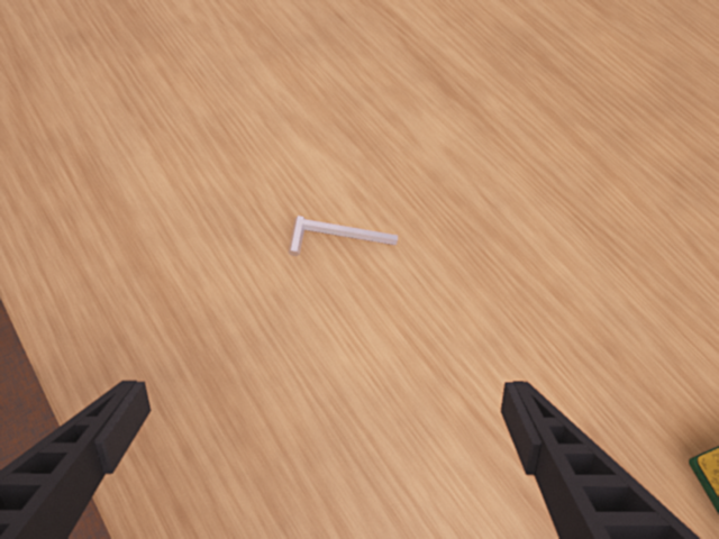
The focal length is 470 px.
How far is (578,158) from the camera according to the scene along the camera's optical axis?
0.377 metres

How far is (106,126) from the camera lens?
318 mm

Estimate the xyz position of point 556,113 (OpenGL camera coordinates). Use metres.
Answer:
(0.167, 0.132, -0.399)

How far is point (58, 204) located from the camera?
285 mm

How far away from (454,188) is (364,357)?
147 millimetres

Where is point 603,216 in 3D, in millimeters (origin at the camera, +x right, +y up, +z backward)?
(182, 40, -351)

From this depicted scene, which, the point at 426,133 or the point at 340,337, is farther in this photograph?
the point at 426,133

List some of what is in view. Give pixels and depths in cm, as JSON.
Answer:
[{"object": "hex key", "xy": [336, 230], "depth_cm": 30.1}]

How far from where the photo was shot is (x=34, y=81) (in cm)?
32.7

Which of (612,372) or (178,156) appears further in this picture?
(178,156)

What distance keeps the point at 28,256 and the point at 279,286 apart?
0.462 feet

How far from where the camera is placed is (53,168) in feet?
0.971

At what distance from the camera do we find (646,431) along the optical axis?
0.902 ft

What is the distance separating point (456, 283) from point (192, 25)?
0.969 feet

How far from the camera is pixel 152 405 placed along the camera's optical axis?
23.9 cm

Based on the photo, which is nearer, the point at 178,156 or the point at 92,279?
the point at 92,279

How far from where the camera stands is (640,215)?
1.175ft

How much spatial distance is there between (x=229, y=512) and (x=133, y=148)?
233 mm
